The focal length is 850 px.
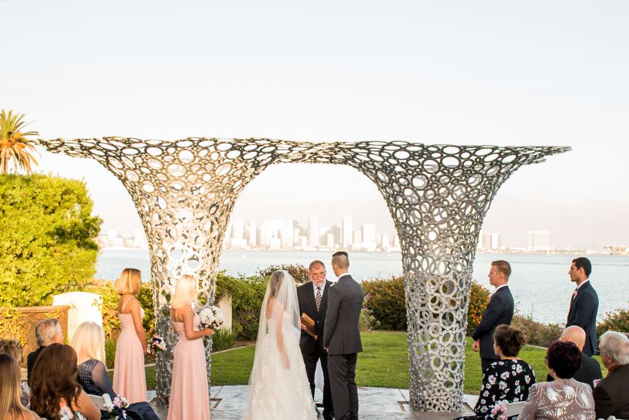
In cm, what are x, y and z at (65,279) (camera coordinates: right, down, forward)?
(-501, 141, 1689)

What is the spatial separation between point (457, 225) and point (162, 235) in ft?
12.3

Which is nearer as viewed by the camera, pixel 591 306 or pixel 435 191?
pixel 591 306

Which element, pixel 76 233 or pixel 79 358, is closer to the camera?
pixel 79 358

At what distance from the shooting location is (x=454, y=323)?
35.6 ft

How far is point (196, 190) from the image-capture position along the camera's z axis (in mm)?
10760

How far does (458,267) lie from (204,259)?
323 centimetres

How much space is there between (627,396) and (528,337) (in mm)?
17515

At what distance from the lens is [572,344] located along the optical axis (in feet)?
19.8

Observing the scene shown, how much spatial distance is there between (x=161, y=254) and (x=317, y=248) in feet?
209

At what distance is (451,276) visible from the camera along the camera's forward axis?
10759 millimetres

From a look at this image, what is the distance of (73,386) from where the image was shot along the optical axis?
5.54 metres

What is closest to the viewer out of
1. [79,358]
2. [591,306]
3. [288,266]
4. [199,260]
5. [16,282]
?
[79,358]

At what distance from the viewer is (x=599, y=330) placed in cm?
2285

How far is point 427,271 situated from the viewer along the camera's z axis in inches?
428

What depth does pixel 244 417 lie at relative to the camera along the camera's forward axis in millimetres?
8910

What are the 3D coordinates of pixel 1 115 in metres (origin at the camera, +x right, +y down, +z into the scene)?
(-19.93, -5.94, 54.40)

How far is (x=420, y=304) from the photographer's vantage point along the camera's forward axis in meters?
10.9

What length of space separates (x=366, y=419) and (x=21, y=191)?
332 inches

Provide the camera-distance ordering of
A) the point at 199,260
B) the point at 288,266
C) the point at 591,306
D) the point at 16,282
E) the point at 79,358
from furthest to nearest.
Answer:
the point at 288,266 → the point at 16,282 → the point at 199,260 → the point at 591,306 → the point at 79,358

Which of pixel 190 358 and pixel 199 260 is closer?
pixel 190 358

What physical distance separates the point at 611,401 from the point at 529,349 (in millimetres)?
15193

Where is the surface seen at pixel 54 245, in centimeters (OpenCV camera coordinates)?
(-514, 72, 1669)
